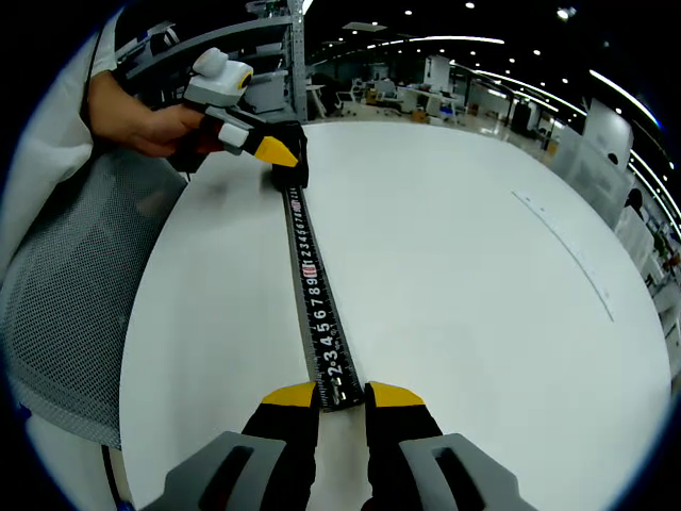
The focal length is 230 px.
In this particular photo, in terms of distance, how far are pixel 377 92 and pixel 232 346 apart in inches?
210.85

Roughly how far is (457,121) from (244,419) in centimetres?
496.3

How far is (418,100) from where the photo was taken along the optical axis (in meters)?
3.377

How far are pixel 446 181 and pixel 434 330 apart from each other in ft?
0.800

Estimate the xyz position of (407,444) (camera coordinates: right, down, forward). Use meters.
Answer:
(0.020, 0.055, 0.053)

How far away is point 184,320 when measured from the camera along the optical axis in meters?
0.152

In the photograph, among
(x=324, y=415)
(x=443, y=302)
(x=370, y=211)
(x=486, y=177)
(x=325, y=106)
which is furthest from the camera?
(x=325, y=106)

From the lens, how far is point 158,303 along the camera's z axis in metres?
0.160

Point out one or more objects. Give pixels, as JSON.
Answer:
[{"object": "grey mesh chair", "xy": [64, 320]}]

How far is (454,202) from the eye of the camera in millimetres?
259

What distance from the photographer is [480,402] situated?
0.114 m

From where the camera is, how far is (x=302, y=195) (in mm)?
255

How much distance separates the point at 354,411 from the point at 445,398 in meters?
0.061

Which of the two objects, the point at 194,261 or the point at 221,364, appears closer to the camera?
the point at 221,364

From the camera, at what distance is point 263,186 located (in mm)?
281

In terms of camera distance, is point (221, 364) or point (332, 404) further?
point (221, 364)

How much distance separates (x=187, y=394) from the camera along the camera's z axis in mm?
115

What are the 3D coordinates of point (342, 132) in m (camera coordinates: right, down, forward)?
(-0.003, -0.317, 0.454)
